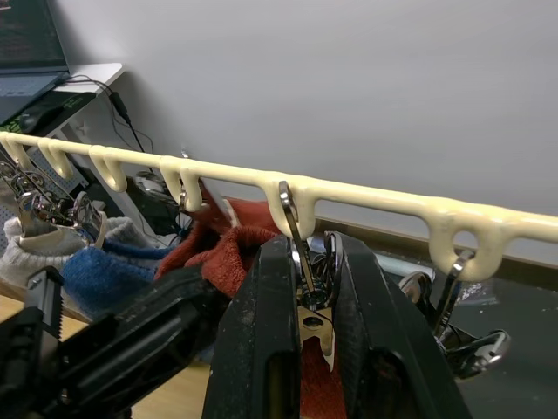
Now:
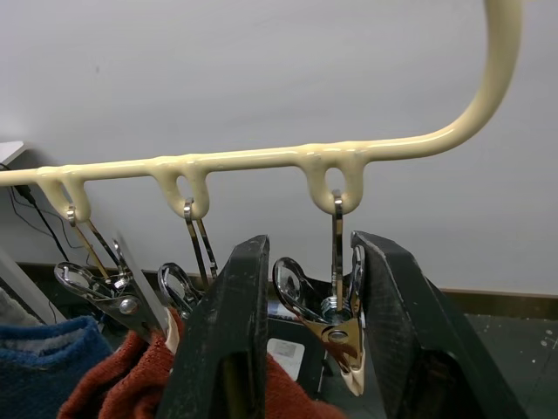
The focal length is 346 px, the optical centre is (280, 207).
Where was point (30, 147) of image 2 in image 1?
[128, 70]
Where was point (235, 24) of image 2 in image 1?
out of view
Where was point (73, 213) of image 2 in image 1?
moved
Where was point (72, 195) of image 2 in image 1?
moved
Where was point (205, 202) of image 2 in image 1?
moved
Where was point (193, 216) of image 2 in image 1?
moved
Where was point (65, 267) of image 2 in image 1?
moved
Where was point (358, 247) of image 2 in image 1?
on the gripper
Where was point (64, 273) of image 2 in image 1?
moved
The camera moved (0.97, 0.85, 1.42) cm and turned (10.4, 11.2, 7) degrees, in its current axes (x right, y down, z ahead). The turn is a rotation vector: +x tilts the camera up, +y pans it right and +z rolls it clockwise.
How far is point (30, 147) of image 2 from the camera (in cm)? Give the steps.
In image 1: (128, 70)
Lens distortion: small
With the camera's turn undone = (128, 70) rotated by (-10.4, -11.2, -7) degrees = (36, 152)
Disparity in x = 36 - 30 = 6 px, too small to triangulate
Estimated depth ≈ 94.2 cm
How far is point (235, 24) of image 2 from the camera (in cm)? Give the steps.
In image 1: out of view, so can't triangulate
Estimated depth ≈ 66.1 cm
